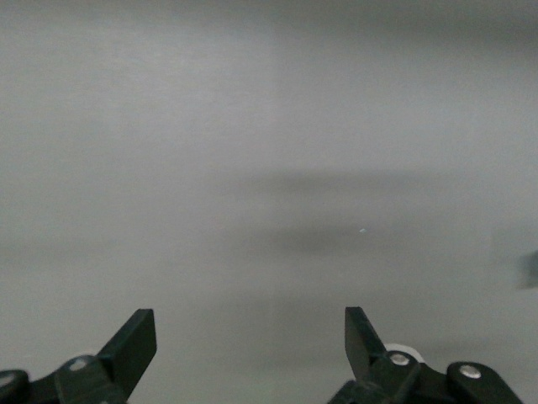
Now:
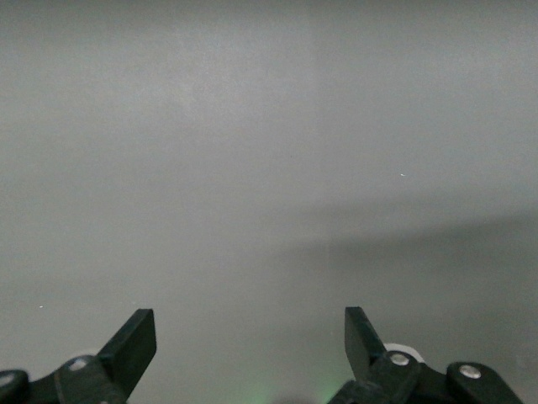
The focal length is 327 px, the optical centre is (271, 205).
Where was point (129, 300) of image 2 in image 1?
[20, 352]
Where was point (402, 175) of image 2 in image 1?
[360, 231]
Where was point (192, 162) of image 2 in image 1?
[112, 195]
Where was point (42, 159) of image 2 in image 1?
out of view
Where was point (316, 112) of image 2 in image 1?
[270, 151]
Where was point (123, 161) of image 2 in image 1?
[17, 184]
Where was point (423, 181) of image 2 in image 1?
[382, 239]
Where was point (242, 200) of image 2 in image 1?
[173, 245]
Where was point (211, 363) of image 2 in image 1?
out of view
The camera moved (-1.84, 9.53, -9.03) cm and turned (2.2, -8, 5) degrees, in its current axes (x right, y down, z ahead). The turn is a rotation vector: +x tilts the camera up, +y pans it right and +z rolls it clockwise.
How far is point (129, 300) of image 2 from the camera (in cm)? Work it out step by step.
In image 1: (20, 352)
Lens distortion: small
With the camera's turn undone = (20, 352) rotated by (-2.2, 8, -5) degrees = (95, 372)
Parallax in y = 372 - 300 = 72 px
Pixels from centre = 372 - 205 = 167 px
Depth = (focal length * move down - pixels from centre * move ahead) / parallax = (327 * 9.53 - 167 * (-9.03)) / 72 = (3116.31 - (-1508.01)) / 72 = 4624.32 / 72 = 64.2 cm
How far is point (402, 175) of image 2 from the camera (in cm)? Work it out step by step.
In image 1: (360, 231)
Lens distortion: small
With the camera's turn undone = (360, 231) rotated by (-2.2, 8, -5) degrees = (414, 235)
Parallax in y = 235 - 175 = 60 px
Pixels from centre = 235 - 205 = 30 px
Depth = (focal length * move down - pixels from centre * move ahead) / parallax = (327 * 9.53 - 30 * (-9.03)) / 60 = (3116.31 - (-270.9)) / 60 = 3387.21 / 60 = 56.5 cm
